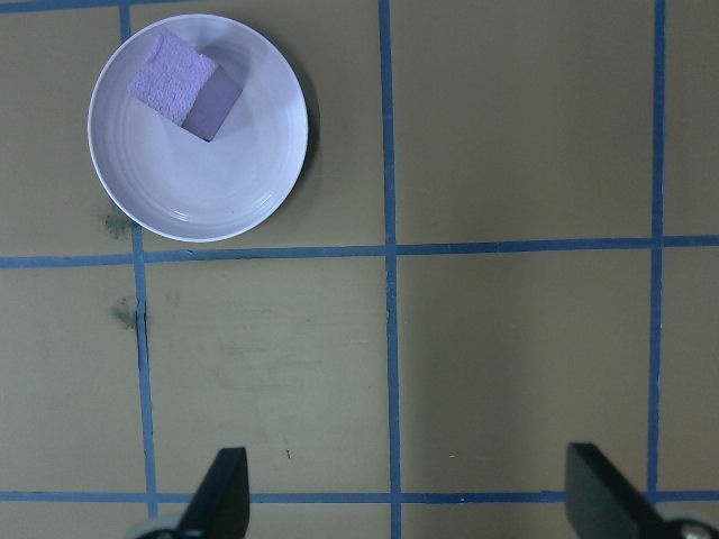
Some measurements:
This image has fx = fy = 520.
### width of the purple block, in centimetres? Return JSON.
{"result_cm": 7.8}

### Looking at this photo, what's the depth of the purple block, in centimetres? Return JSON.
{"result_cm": 41.4}

